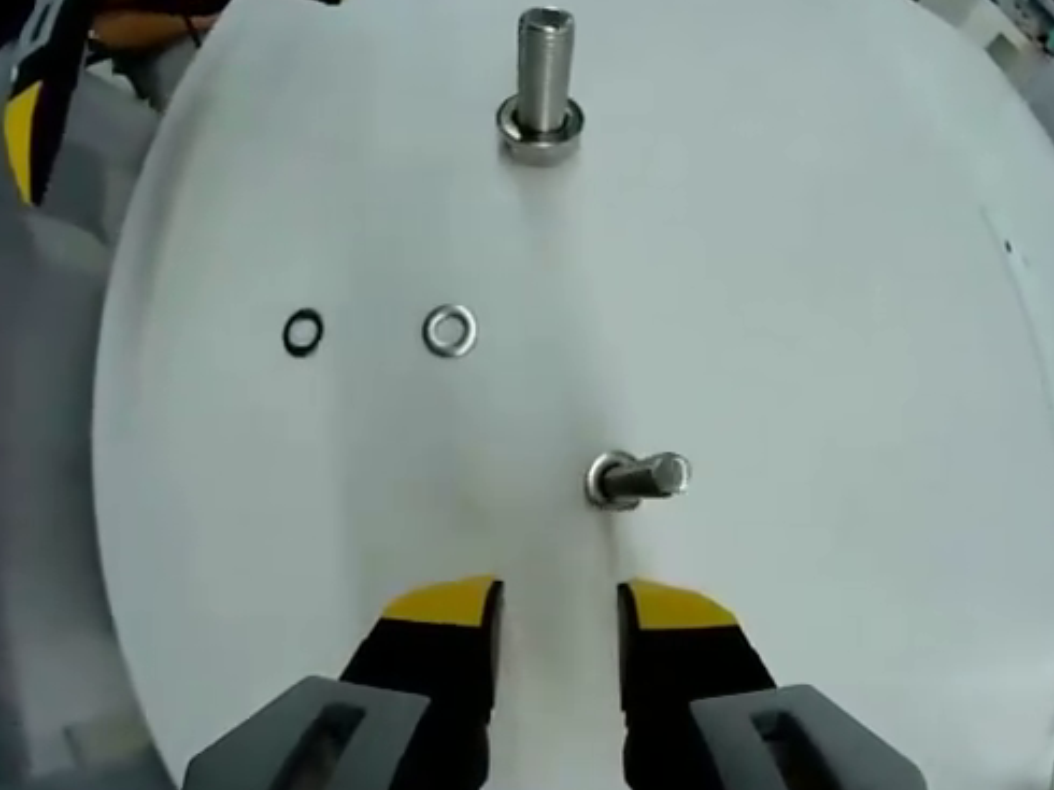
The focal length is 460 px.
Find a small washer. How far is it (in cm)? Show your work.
Location: (450, 315)
Endpoints: (422, 331), (476, 331)
Size in the image = 476 - 422 = 54 px
Physical size ≈ 1.9 cm
Distance from the camera = focal length × physical size / size in the image = 460 × 1.9 / 54 = 16.2 cm
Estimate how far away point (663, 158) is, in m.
0.180
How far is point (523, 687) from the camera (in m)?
0.128
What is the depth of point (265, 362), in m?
0.151
